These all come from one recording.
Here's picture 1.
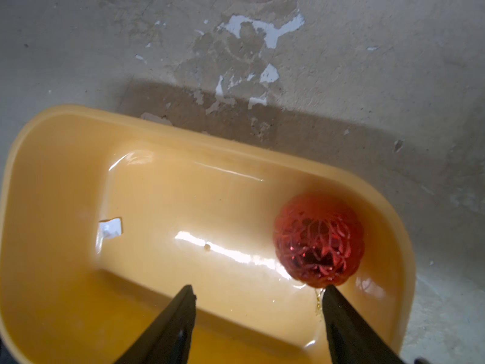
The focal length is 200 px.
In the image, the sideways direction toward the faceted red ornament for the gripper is right.
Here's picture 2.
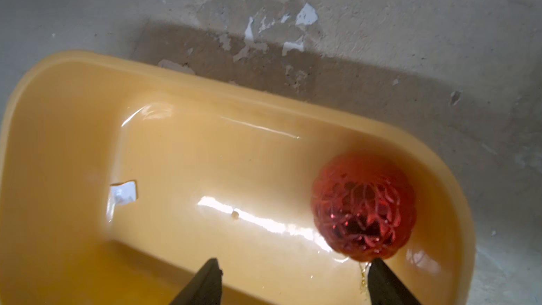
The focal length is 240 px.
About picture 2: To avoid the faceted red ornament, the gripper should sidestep left.
